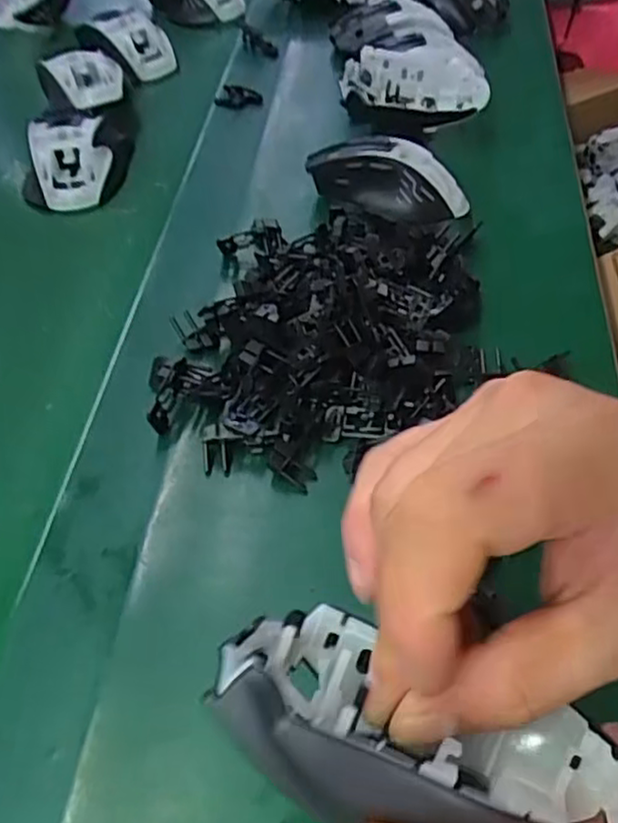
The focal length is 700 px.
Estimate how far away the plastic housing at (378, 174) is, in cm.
48.0
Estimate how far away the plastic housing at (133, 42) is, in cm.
62.6
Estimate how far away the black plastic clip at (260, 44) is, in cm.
64.3
